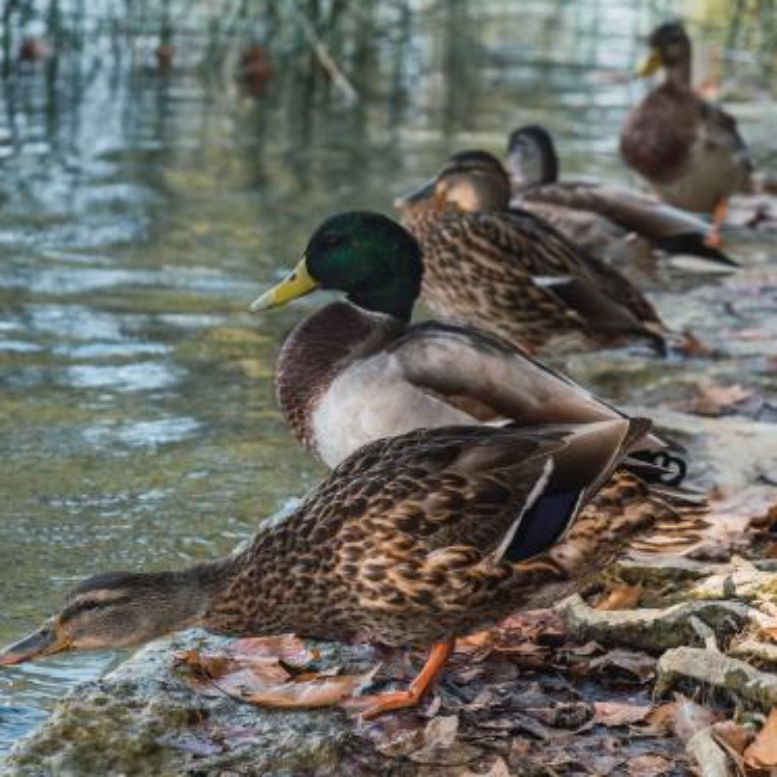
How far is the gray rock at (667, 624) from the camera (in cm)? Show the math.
Edge pixels: (558, 615), (754, 623)
Actual size: about 37.5 cm
Size in the image = sqrt((754 - 558)^2 + (623 - 615)^2) = 196 px
Focal length: about 2010 px
Depth = focal length * actual size / size in the image = 2010 * 37.5 / 196 = 384.6 cm
